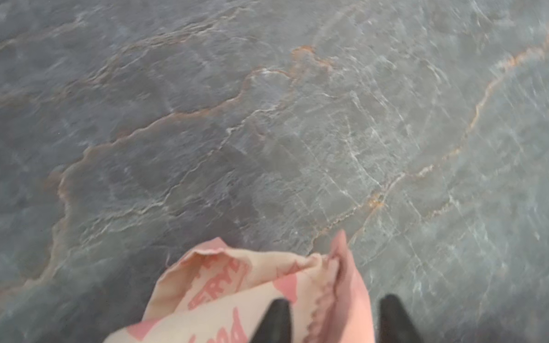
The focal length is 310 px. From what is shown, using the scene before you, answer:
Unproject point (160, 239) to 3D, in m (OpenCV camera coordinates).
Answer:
(-0.056, 0.032, 0.177)

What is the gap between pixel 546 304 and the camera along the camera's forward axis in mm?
203

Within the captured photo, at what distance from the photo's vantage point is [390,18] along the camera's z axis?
203 mm

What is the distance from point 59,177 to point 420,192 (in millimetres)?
202

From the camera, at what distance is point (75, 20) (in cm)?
17.9

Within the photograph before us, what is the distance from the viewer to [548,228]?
20.8 cm

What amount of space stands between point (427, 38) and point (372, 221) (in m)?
0.13

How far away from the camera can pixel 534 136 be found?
213mm

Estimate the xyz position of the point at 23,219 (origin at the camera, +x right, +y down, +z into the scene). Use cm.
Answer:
(-11.4, 1.9, 17.1)

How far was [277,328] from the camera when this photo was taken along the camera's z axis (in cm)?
7.9

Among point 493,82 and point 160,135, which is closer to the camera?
point 160,135

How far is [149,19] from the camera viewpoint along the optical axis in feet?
0.60

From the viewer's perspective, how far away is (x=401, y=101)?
7.86 inches

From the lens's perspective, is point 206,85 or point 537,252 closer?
point 206,85

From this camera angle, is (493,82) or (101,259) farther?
(493,82)

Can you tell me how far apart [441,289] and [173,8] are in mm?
231

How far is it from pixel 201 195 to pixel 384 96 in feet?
0.42

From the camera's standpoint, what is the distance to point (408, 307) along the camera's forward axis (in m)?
0.19

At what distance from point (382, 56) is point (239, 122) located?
106 mm

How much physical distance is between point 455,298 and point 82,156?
23.0 centimetres

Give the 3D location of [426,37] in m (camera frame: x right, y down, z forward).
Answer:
(0.112, -0.092, 0.206)
